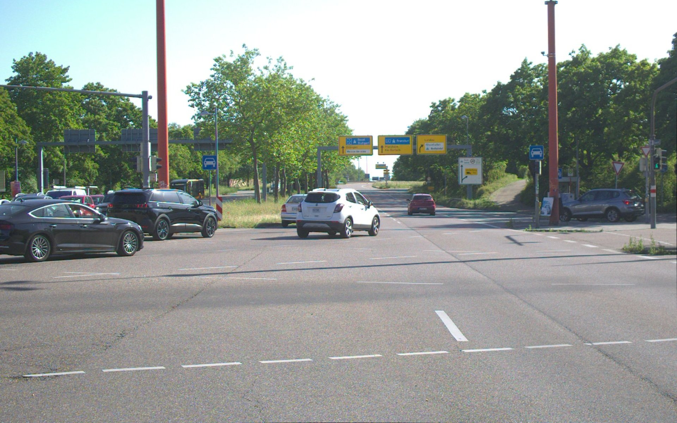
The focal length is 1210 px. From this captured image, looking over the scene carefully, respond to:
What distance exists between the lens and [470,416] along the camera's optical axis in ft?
27.6

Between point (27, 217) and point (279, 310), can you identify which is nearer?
point (279, 310)

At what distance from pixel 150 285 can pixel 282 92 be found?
6098 centimetres

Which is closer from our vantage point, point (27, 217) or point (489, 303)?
point (489, 303)

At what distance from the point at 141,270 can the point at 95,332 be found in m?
9.85

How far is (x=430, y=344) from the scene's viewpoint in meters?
12.3

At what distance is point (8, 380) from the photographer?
10.2 metres

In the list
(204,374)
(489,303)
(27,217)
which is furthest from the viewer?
(27,217)

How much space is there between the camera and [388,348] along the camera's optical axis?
12060 millimetres

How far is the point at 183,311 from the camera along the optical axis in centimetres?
1549

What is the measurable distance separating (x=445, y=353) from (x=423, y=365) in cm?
77

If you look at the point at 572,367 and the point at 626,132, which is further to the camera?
the point at 626,132

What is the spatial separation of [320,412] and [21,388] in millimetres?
2587

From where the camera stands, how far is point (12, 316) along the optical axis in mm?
15036

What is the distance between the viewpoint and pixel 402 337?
42.4 feet

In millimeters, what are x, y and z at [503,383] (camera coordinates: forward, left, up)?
(9859, -1366, -1431)

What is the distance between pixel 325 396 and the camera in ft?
30.8

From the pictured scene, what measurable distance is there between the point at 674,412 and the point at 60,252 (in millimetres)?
19915

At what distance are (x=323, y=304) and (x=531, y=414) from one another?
7986 mm

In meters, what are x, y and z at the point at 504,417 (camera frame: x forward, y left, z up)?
(8.47, -1.18, -1.47)

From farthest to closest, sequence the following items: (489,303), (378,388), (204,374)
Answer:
(489,303) → (204,374) → (378,388)

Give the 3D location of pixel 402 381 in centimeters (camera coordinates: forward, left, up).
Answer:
(1008, -55, -144)

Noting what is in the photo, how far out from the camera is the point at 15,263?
25765mm
